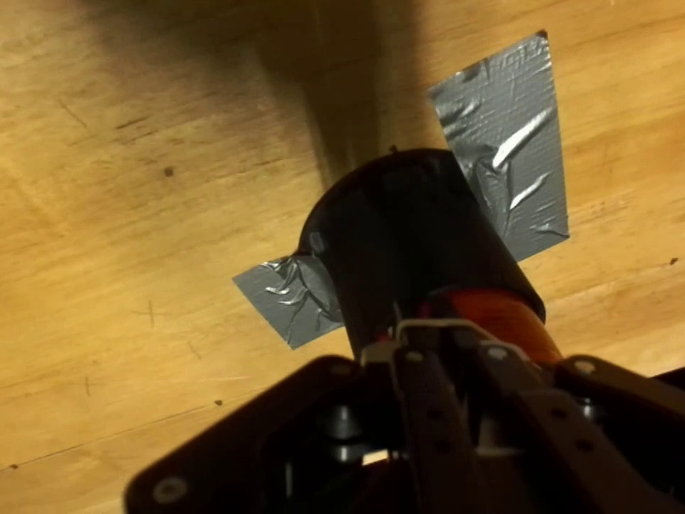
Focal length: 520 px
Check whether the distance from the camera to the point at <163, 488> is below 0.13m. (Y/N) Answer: Y
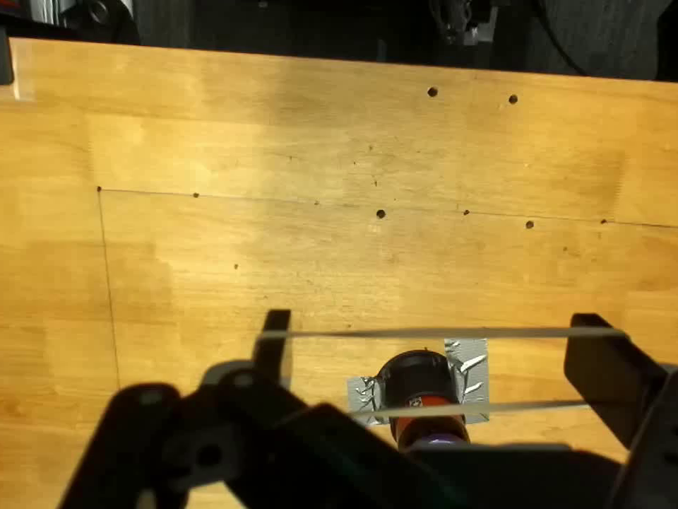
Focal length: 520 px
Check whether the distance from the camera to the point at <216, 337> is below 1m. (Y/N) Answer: Y
